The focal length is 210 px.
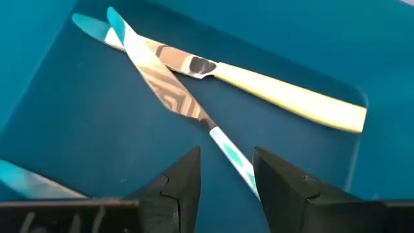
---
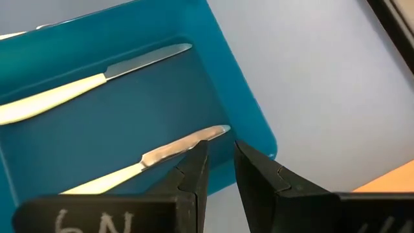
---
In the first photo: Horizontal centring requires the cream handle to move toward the left.
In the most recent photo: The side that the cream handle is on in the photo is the left.
